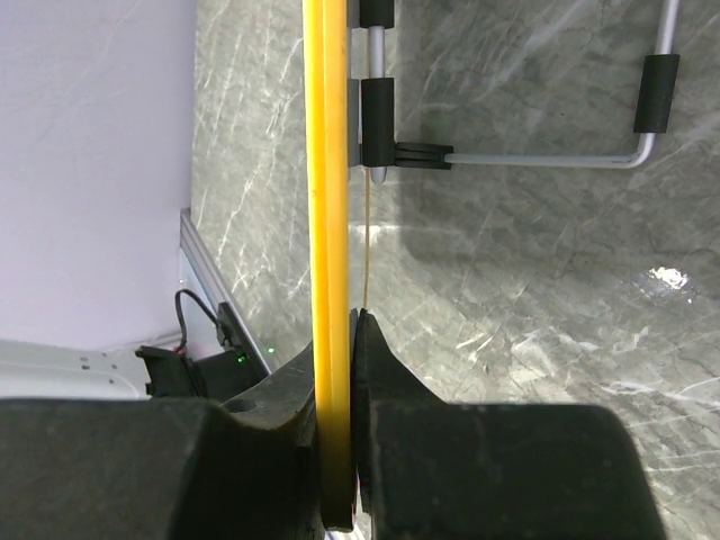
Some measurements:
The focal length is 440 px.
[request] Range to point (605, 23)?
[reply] 16.8 cm.
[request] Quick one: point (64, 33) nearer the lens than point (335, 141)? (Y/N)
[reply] N.
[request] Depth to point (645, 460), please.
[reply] 18.8 cm.
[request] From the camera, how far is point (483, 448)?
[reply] 3.1 cm.
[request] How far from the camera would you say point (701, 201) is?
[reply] 15.5 cm.
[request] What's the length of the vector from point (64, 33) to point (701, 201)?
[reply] 60.1 cm.
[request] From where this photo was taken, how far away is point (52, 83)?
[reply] 50.3 cm.
